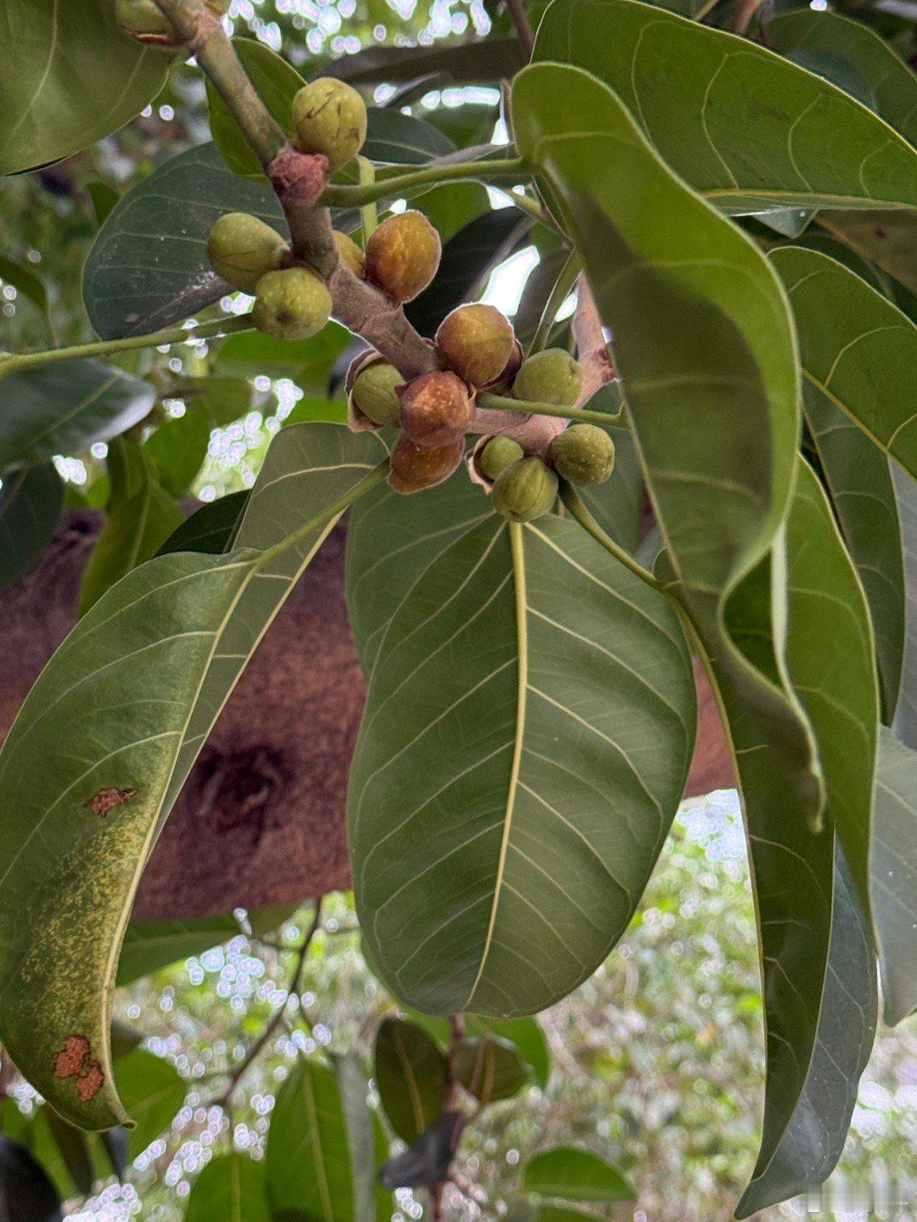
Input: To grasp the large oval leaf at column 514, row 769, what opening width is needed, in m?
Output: 0.078 metres
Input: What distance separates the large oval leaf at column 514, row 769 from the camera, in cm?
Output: 39.5 centimetres
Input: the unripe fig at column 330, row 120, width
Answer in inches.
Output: 0.6 inches
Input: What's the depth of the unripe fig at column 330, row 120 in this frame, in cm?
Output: 29.0 centimetres
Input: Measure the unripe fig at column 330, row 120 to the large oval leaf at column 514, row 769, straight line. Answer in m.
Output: 0.166 metres
